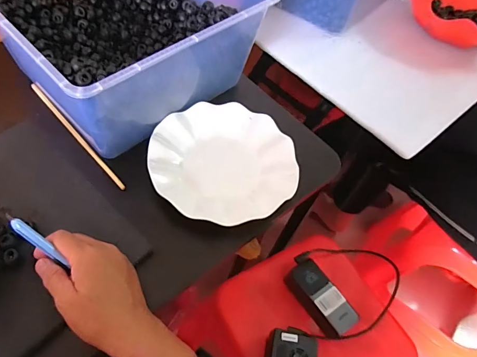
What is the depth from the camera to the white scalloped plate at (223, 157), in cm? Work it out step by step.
Edges: (146, 166), (299, 166)
Real size parallel to the image plane ≈ 19.5 cm
Size in the image = 299 - 146 = 153 px
Focal length ≈ 360 px
Distance = focal length · real size / size in the image = 360 · 19.5 / 153 = 45.9 cm
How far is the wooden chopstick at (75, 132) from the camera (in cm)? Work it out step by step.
Edges: (31, 84), (124, 190)
Real size parallel to the image plane ≈ 18.8 cm
Size in the image = √((124 - 31)² + (190 - 84)²) = 141 px
Distance = focal length · real size / size in the image = 360 · 18.8 / 141 = 48.0 cm
